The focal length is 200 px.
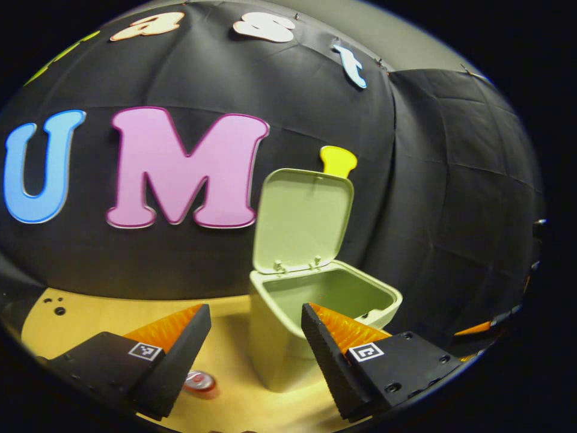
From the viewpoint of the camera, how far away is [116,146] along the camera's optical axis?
25.9 cm

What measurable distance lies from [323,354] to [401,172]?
2.834 feet

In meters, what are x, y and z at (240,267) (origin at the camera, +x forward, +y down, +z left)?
(0.525, 0.169, 0.135)

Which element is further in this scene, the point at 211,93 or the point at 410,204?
the point at 410,204

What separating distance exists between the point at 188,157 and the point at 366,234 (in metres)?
0.759

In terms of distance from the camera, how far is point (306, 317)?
131mm

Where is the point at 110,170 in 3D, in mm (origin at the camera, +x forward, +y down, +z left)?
(265, -119, 366)

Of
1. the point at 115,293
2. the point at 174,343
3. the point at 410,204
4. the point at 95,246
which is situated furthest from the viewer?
the point at 410,204

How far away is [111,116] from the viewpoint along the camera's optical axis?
225 millimetres

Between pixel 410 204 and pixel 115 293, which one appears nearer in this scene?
pixel 115 293

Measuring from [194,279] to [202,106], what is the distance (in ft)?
1.699

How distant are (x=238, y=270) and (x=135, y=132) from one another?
1.619 ft

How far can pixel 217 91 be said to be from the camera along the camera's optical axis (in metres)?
0.343

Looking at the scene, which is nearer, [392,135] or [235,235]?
[235,235]

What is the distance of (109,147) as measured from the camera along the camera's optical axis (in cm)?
24.8

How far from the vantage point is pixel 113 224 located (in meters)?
0.301

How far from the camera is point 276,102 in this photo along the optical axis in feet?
1.369

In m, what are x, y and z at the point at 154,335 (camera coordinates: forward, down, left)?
(0.072, 0.080, 0.075)

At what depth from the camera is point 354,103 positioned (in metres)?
0.553

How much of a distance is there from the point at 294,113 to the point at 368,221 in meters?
0.564

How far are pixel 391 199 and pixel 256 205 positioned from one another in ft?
2.061

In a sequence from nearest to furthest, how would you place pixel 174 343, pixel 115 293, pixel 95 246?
pixel 174 343
pixel 95 246
pixel 115 293

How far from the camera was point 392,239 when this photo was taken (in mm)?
775
